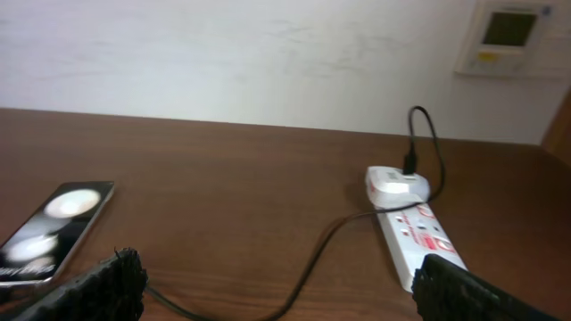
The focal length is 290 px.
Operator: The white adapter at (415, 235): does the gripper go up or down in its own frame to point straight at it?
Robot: Move down.
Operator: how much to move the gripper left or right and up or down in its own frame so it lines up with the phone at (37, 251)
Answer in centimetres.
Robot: You'd move 24.6 centimetres to the left and 13.1 centimetres down.
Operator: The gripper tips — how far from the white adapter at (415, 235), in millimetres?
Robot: The gap is 269 millimetres.
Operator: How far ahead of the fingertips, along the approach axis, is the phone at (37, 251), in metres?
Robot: 0.149 metres more.
